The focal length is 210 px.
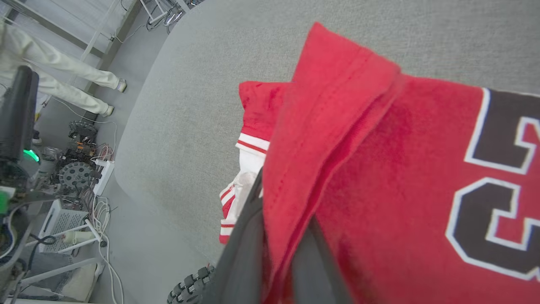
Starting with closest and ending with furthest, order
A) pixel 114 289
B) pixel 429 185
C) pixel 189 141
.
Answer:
pixel 429 185 → pixel 189 141 → pixel 114 289

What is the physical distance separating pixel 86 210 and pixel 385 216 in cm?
230.6

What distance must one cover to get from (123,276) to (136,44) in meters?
2.363

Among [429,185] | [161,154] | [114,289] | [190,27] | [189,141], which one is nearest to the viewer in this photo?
[429,185]

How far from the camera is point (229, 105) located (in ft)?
0.942

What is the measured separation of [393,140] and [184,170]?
0.921ft

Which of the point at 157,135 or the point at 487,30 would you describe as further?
the point at 157,135

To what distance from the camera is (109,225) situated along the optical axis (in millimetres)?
1532

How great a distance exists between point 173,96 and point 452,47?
0.410 meters

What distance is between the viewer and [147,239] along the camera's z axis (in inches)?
47.49

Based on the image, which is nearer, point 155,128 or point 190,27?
point 155,128

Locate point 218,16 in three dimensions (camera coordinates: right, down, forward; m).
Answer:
(-0.099, -0.267, 0.403)

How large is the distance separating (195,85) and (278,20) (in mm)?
171

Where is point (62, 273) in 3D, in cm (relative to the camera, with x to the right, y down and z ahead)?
(-124.4, 73.6, 117.7)

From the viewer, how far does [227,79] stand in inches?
12.10

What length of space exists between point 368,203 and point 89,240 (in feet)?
6.841

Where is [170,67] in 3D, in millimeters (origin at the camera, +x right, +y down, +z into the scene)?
(-219, -187, 457)

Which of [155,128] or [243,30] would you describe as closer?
[243,30]

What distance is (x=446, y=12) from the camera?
0.165 metres

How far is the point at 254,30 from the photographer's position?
31.1 centimetres

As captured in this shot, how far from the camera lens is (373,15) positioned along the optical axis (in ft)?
0.667

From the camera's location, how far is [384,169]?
136 millimetres

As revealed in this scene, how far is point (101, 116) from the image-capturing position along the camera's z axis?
214.0cm
